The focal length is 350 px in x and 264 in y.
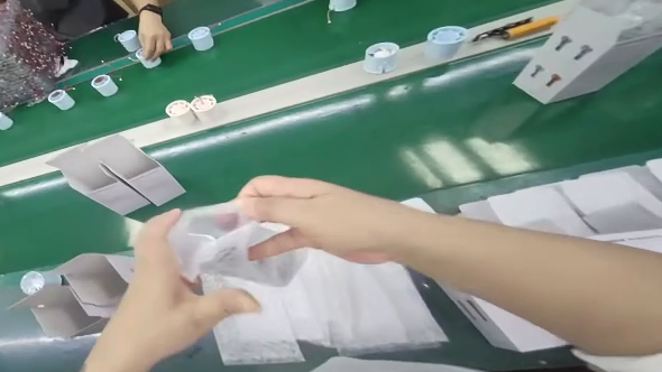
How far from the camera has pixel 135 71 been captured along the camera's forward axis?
83.5 cm

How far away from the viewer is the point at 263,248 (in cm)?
31.3

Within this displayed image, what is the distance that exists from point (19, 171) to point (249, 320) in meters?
0.72

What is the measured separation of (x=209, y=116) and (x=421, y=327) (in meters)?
0.58

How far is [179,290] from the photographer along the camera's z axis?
255 millimetres

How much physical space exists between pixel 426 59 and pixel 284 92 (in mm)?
255

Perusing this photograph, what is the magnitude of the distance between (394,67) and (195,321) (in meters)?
0.74

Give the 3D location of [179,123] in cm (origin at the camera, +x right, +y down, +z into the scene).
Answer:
(-30.7, -18.5, 73.9)

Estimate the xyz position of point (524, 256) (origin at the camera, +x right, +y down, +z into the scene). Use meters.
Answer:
(0.092, 0.049, 0.270)

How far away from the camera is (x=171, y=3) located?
3.049ft

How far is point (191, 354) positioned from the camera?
0.56 meters

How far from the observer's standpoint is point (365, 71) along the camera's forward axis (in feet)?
2.71

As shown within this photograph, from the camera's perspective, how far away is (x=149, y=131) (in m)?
0.73

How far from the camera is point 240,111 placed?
0.78m

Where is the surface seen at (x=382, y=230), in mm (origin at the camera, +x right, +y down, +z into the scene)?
(26, 35, 260)

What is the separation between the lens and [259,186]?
11.41 inches
